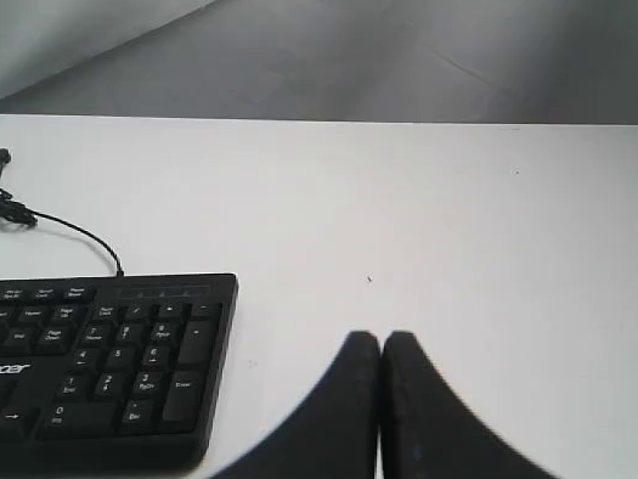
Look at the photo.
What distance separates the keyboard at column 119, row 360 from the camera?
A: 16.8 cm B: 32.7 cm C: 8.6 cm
B
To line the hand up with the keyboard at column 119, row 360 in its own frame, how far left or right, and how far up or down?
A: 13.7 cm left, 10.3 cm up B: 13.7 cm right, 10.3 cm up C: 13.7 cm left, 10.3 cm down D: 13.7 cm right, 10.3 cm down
C
